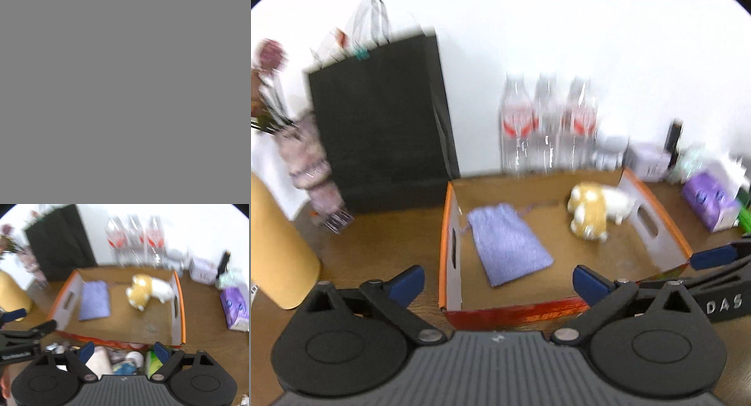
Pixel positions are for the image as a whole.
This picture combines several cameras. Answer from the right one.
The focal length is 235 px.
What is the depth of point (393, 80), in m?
0.294
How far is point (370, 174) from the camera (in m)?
0.391
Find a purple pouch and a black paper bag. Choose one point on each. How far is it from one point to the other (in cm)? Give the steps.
Purple pouch: pixel (507, 241), depth ~ 36.1 cm
Black paper bag: pixel (382, 125), depth ~ 33.7 cm
Gap in the image plane ~ 28.0 cm
Depth gap = 36.1 - 33.7 = 2.4 cm
Total distance = sqrt(gap in the image plane**2 + depth gap**2) = sqrt(28.0**2 + 2.4**2) = 28.1 cm
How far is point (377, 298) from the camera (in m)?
0.077
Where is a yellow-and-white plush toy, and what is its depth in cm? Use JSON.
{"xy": [592, 206], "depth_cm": 34.9}
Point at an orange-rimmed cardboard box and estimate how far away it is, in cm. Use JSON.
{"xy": [445, 237], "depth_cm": 29.0}
